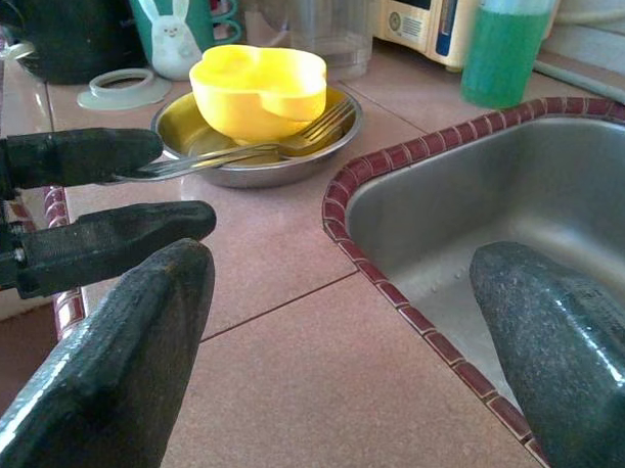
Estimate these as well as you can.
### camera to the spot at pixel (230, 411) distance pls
It's roughly 171 millimeters from the lens.

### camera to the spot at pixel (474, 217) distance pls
It's roughly 426 millimeters from the lens.

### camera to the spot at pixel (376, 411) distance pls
It's roughly 170 millimeters from the lens.

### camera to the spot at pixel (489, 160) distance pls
It's roughly 387 millimeters from the lens.

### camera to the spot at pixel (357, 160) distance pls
It's roughly 318 millimeters from the lens.

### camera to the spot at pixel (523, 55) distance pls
It's roughly 351 millimeters from the lens.

